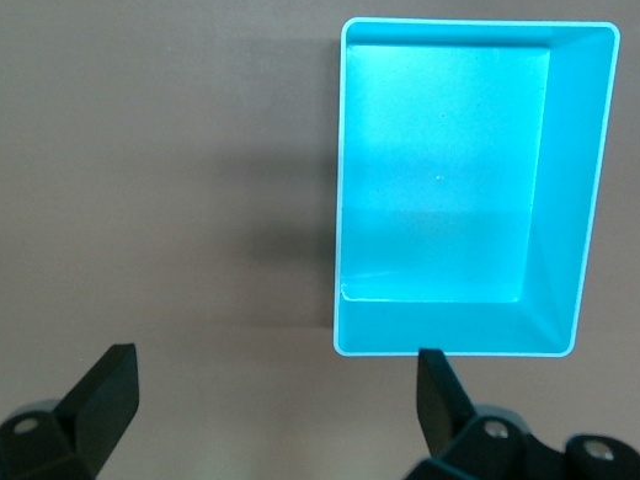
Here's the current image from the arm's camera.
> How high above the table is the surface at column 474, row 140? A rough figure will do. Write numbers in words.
zero millimetres
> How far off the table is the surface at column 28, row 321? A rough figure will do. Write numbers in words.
zero millimetres
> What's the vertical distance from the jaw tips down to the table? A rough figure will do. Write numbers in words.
three hundred eighty-two millimetres
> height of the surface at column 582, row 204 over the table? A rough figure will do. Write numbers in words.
eighty-nine millimetres
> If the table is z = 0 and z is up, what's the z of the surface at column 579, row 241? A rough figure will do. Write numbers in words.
ninety-two millimetres
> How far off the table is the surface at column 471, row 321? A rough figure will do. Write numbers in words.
forty-three millimetres
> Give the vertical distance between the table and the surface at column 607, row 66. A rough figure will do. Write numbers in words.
ninety-nine millimetres
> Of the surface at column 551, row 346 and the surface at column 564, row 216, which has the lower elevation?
the surface at column 564, row 216
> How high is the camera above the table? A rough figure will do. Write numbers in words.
five hundred twenty-nine millimetres
